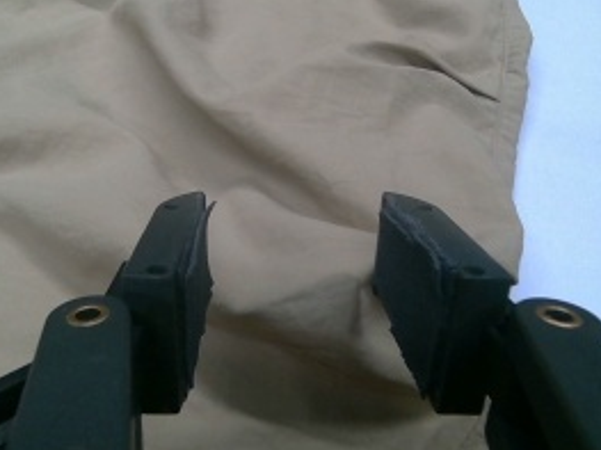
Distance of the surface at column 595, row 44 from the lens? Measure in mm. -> 259 millimetres
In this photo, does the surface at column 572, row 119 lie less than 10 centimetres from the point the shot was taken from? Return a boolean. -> false
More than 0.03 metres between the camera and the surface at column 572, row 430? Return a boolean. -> true
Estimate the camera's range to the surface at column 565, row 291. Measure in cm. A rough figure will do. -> 17 centimetres
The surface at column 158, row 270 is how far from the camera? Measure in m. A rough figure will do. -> 0.07 metres
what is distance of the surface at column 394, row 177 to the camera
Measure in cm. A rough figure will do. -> 16 centimetres
